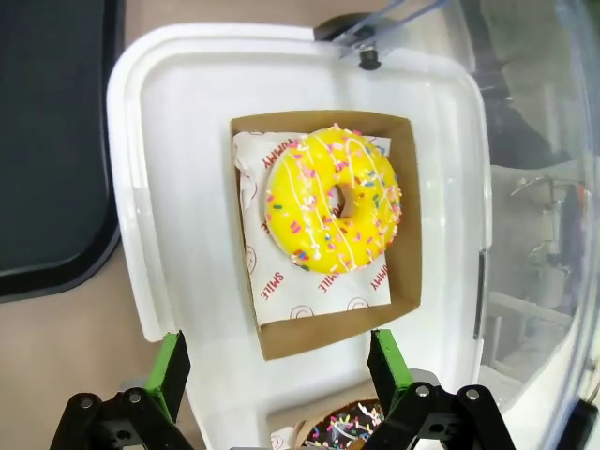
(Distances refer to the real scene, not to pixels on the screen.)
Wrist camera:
(1) The point at <382, 338> to the point at <362, 221>, how far?
Solution: 0.085 m
(2) The point at <106, 297> to the point at <100, 201>, how far?
Solution: 0.060 m
(3) The point at <119, 333> to the point at <69, 335>, how far?
Solution: 0.038 m
(4) I need to know which is nearer the camera, the point at <69, 335> or the point at <80, 425>.
Solution: The point at <80, 425>
